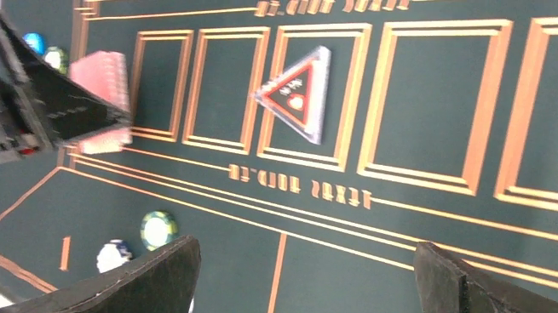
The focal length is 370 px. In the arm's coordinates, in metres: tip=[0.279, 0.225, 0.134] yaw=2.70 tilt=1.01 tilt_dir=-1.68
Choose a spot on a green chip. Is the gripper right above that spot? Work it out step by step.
Green chip: pixel (159, 229)
Going straight down, the gripper lands at: (392, 235)
Offset right in the image ≈ -0.229 m
Offset up in the image ≈ 0.004 m
Image right, in the arm's axes = (cos(yaw), sin(yaw)) = (cos(2.70), sin(2.70)) = (-0.904, 0.427)
Image up, in the arm's axes = (-sin(yaw), cos(yaw)) = (-0.427, -0.904)
Move = offset right · image right + offset up · image up = -0.229 · (-0.904, 0.427) + 0.004 · (-0.427, -0.904) = (0.205, -0.101) m
Goal = tip + move = (0.279, 0.225) + (0.205, -0.101) = (0.484, 0.124) m
Length of the move = √(0.205² + (-0.101)²) = 0.229 m
Lined up (within 0.02 m)? 0.229 ≥ 0.02, so no
